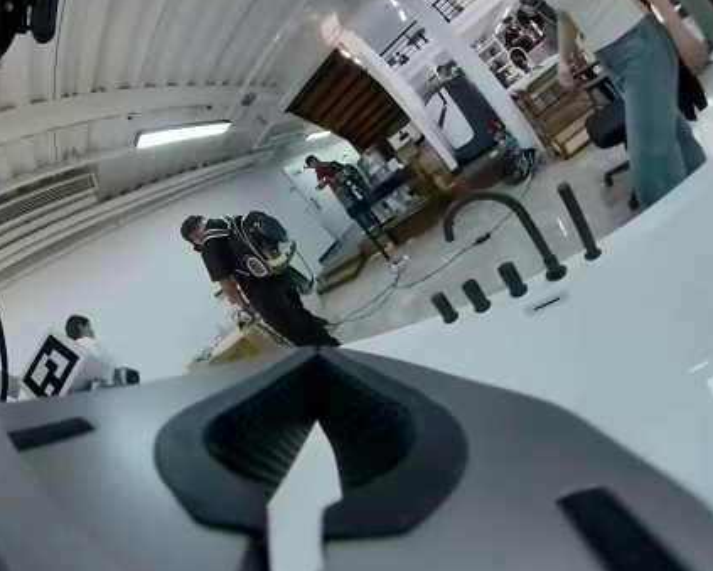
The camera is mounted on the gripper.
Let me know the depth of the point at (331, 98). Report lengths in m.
Approx. 3.248 m
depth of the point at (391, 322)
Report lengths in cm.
Approx. 206.0 cm
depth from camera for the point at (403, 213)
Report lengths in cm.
Approx. 308.5 cm
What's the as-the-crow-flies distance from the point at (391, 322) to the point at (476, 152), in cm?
Approx. 234.8 cm
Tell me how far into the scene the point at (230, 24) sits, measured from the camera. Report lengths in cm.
Approx. 120.7 cm
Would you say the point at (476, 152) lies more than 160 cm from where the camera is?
Yep
